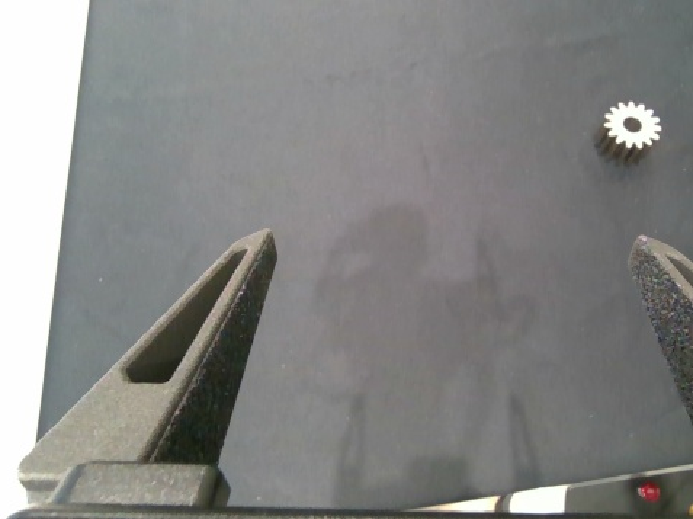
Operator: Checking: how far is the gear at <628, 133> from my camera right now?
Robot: The camera is 0.359 m from the gear at <628, 133>.
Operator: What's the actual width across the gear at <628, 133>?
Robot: Just about 0.039 m.
